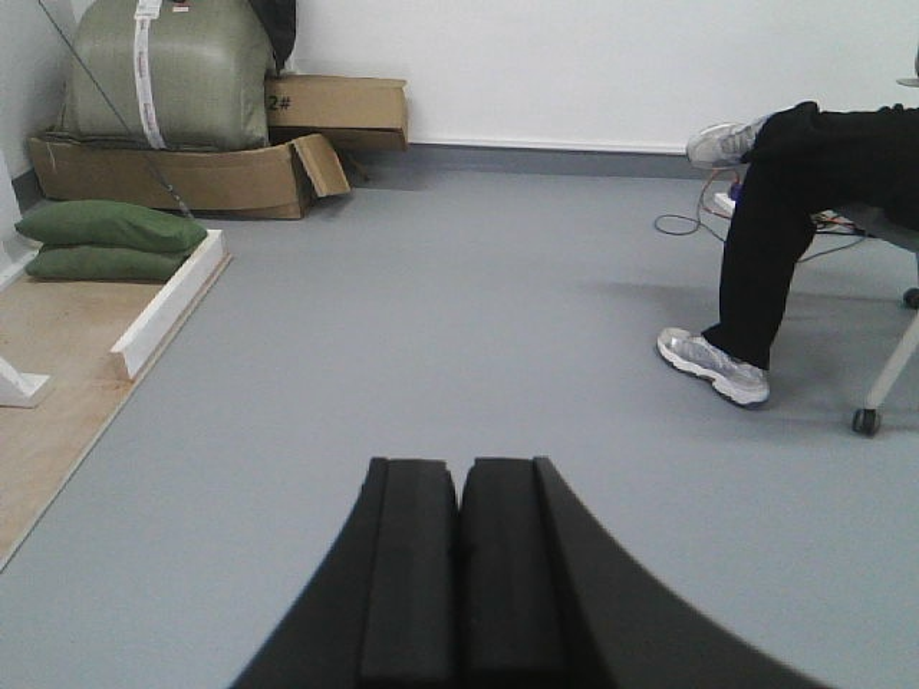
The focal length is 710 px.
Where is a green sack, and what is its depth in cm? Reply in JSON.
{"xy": [109, 223], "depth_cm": 197.1}
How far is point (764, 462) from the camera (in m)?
1.479
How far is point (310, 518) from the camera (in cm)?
131.9
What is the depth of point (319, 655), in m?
0.082
